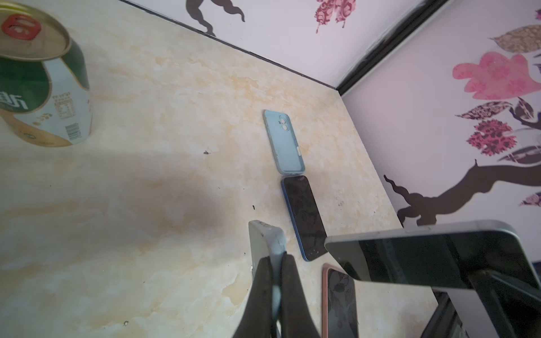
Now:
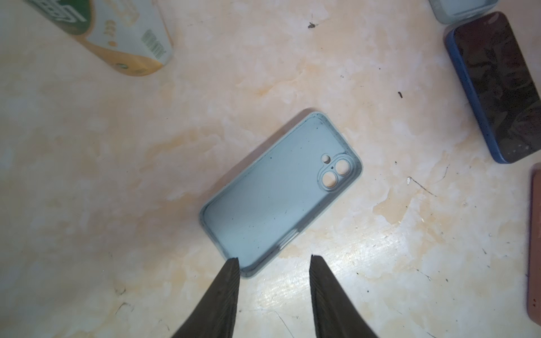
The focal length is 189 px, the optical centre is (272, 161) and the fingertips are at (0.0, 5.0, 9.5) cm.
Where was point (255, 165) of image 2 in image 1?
[127, 241]
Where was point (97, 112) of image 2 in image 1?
out of view
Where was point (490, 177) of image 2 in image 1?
[301, 270]
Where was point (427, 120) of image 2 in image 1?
[268, 227]
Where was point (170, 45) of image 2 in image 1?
[87, 133]
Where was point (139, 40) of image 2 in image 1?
[63, 127]
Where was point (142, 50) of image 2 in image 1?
[60, 132]
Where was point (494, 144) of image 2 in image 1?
[302, 248]
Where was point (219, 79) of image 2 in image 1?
[121, 167]
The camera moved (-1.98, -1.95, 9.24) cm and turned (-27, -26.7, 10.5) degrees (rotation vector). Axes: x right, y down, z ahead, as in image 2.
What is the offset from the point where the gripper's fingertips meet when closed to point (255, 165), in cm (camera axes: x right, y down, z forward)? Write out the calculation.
Match in image 1: (127, 241)
Lens distortion: small, but non-square pixels can throw off triangulation
Depth ≈ 17.9 cm
Right of the camera = (x - centre x) × depth / focal length = (255 - 272) × 17.9 / 189 = -1.6 cm
Down from the camera = (y - centre y) × depth / focal length = (165 - 161) × 17.9 / 189 = 0.4 cm
From the fingertips = (right, down, depth) - fingertips = (-1.6, 0.4, 17.9) - (0.0, 5.0, 9.5) = (-1.6, -4.6, 8.4) cm
Would closing now pinch that exact spot? no
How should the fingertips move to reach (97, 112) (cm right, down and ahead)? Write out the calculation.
Match in image 1: out of view, so can't triangulate
Depth ≈ 17.1 cm
Right of the camera ≈ -15.9 cm
Down from the camera ≈ -4.2 cm
From the fingertips = (right, down, depth) - fingertips = (-15.9, -4.2, 17.1) - (0.0, 5.0, 9.5) = (-15.9, -9.2, 7.6) cm
Would closing now pinch that exact spot? no
